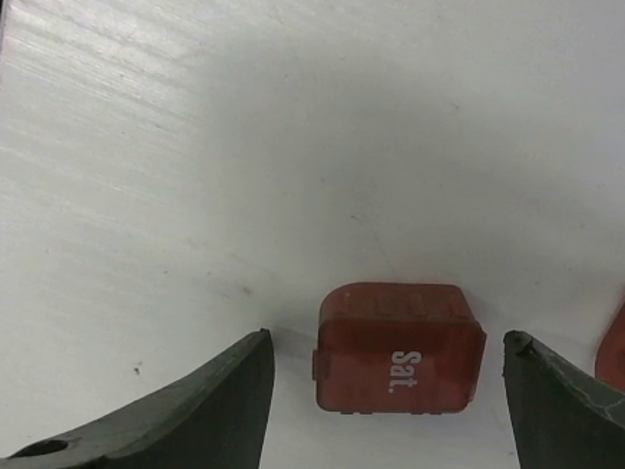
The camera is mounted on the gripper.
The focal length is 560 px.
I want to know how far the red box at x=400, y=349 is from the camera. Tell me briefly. The camera is 0.128 m from the red box at x=400, y=349.
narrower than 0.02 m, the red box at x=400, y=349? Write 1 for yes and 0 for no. 0
